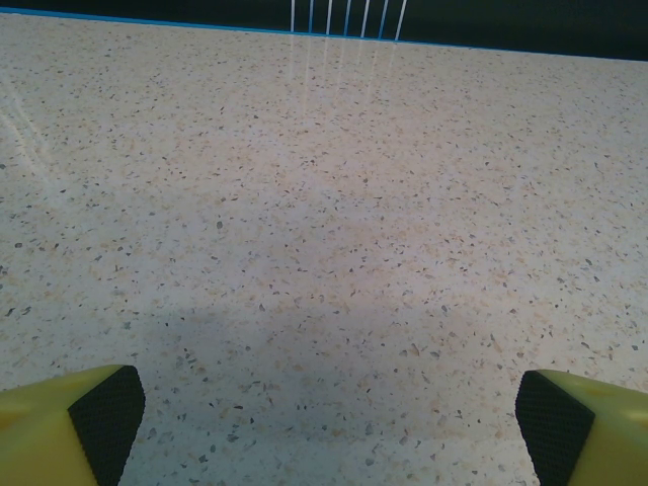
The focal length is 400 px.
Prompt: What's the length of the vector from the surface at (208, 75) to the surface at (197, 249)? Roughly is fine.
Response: approx 180 millimetres

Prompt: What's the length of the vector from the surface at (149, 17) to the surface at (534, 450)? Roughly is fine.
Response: approx 451 millimetres

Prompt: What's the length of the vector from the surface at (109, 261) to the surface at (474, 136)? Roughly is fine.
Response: approx 259 millimetres

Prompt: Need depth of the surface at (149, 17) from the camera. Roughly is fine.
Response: Roughly 380 millimetres from the viewpoint.

